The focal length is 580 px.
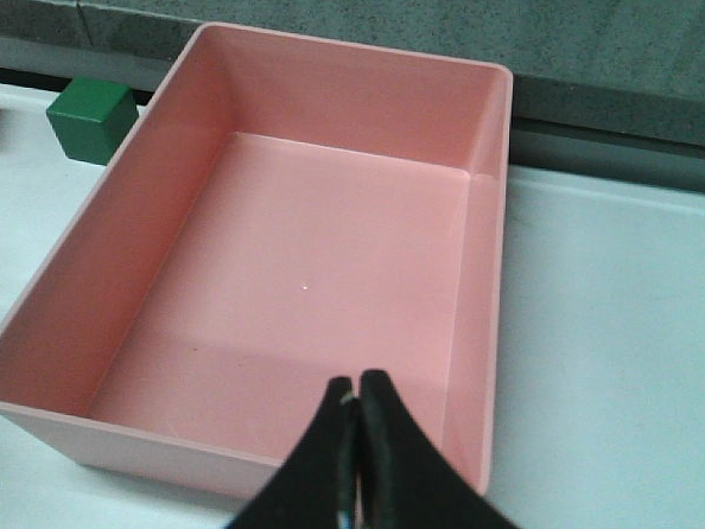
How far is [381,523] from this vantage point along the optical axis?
71mm

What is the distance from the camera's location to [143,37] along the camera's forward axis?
479 millimetres

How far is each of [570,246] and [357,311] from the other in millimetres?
183

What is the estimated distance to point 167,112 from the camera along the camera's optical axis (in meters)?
0.406

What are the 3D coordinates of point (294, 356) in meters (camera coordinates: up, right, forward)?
(-0.061, -0.038, 0.391)

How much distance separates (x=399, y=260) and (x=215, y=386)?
163 millimetres

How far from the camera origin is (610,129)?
462 mm

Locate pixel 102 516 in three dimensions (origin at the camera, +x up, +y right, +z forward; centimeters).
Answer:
(-13.9, -13.8, 32.8)

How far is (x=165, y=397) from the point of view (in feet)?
1.212

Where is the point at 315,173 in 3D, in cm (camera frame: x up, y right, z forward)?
(7.7, -3.2, 49.6)

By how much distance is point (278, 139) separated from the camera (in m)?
0.518

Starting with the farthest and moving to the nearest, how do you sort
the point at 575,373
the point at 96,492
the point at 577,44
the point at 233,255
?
1. the point at 577,44
2. the point at 233,255
3. the point at 575,373
4. the point at 96,492

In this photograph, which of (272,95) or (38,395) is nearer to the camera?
(38,395)

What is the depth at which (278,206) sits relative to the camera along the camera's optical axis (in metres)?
0.470

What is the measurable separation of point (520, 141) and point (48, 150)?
40.3cm

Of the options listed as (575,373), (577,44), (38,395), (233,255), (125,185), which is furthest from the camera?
(577,44)

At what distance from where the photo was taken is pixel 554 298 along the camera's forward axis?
1.425 feet

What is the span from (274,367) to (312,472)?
1.025ft

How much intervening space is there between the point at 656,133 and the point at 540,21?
131 millimetres

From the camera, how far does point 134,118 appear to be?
1.613ft

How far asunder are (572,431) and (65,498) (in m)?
0.304

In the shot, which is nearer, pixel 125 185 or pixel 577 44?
pixel 125 185

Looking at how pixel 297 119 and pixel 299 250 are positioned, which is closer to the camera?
pixel 299 250
